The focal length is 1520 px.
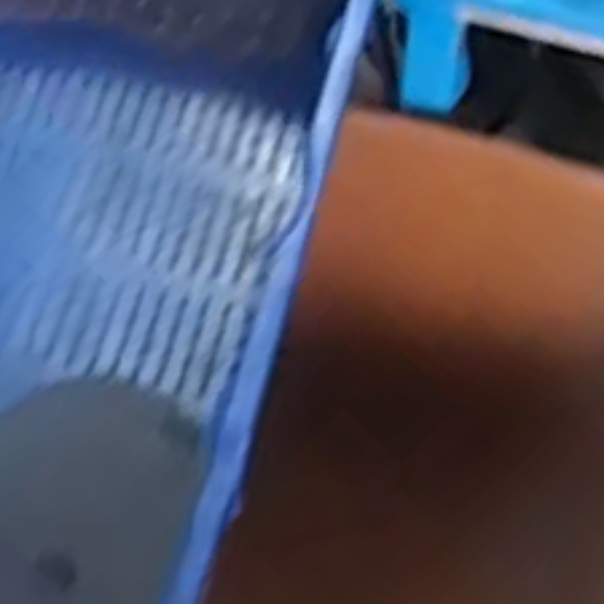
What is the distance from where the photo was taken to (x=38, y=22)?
1191mm

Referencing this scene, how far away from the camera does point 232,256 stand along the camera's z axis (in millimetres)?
1126

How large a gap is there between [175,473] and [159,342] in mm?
100

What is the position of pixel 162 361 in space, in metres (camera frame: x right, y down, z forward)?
(-0.099, 0.041, 1.096)

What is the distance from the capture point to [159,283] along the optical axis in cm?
112.4

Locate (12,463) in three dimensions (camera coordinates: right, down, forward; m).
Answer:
(-0.199, 0.109, 1.067)

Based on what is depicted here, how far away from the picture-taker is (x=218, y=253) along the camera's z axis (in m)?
1.129

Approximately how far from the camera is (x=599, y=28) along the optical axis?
107.1 cm

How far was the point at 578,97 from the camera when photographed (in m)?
1.775

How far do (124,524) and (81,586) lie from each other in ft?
0.167

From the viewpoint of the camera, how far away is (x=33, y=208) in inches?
45.74

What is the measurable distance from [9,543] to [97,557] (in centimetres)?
6.4

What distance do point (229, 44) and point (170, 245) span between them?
0.166 meters

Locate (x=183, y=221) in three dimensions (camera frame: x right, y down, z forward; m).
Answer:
(-0.088, -0.061, 1.142)

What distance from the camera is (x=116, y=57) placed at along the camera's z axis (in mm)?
1192

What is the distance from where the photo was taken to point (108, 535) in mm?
1030
